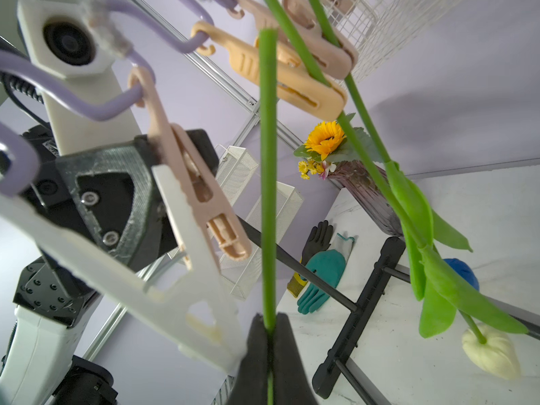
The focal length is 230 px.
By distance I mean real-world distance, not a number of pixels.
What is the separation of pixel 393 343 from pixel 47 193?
0.465 metres

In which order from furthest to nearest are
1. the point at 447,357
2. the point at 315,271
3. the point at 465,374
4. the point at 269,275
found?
the point at 315,271 → the point at 447,357 → the point at 465,374 → the point at 269,275

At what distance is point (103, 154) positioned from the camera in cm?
9.6

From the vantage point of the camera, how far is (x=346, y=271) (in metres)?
0.564

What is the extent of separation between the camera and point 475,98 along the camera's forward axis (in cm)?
35.1

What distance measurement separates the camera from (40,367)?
252 mm

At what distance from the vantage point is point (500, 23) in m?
0.268

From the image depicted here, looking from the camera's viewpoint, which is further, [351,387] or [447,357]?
[351,387]

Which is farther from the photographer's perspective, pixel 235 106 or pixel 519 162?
pixel 235 106

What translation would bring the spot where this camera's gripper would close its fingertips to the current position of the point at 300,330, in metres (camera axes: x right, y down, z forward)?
(0.078, 0.254, 0.489)

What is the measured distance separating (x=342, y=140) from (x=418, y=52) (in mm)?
164

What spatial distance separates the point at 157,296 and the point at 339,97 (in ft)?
0.301

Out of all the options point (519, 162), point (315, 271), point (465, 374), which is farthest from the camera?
point (315, 271)

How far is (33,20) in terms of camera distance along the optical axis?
0.358 ft

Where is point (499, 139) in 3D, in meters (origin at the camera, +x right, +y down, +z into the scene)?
(0.382, -0.097, 0.379)

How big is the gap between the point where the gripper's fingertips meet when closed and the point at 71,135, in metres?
0.141

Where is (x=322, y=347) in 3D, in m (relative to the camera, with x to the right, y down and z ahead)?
(0.113, 0.289, 0.494)

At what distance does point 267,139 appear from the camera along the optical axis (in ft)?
0.207

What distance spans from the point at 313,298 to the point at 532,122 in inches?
19.71

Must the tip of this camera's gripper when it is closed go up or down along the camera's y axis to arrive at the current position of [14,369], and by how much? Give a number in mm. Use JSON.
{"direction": "down", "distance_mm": 123}

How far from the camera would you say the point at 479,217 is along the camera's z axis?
14.69 inches

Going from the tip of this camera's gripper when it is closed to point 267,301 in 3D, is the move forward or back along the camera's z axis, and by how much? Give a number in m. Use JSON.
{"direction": "back", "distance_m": 0.017}

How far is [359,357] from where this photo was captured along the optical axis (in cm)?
41.3

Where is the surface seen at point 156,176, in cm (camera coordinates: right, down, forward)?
(-4.0, -0.9, 7.9)

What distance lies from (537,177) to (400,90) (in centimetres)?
23.4

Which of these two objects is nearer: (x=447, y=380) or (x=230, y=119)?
(x=447, y=380)

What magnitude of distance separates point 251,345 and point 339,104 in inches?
3.48
